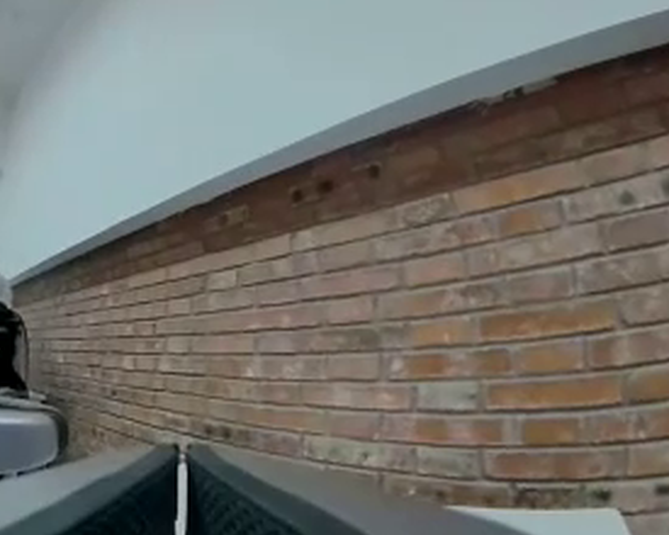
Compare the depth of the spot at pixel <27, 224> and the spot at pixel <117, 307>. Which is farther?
spot at pixel <27, 224>
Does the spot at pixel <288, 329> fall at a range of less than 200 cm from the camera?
yes
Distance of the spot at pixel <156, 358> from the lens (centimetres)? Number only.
108.4
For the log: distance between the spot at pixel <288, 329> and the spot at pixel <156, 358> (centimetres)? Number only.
51.7
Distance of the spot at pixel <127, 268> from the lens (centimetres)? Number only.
124.2
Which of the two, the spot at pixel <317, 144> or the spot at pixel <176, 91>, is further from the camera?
spot at pixel <176, 91>
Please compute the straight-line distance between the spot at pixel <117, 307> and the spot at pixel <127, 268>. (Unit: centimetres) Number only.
16.2
